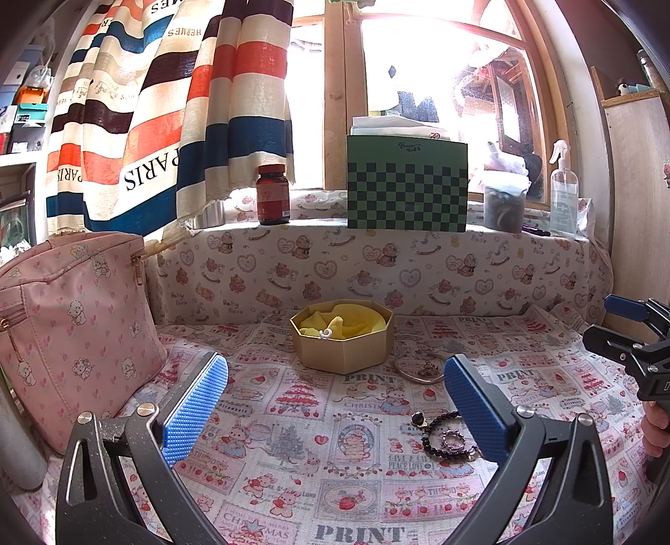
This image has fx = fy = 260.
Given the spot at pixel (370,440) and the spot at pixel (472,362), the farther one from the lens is the spot at pixel (472,362).
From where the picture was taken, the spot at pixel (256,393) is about 22.7cm away.
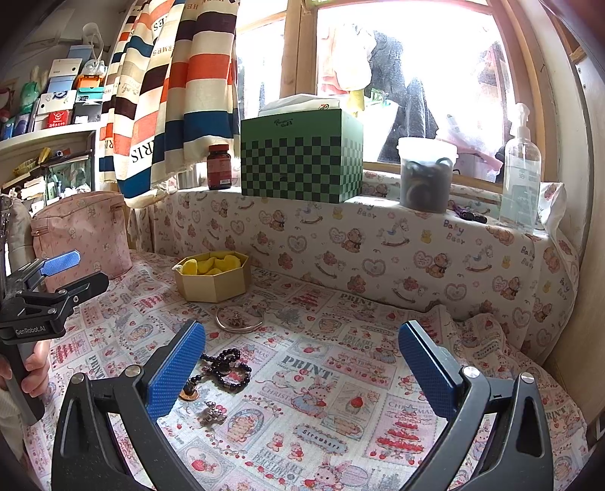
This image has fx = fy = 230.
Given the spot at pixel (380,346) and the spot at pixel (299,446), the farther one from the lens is the spot at pixel (380,346).
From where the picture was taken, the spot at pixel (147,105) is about 41.0cm away.
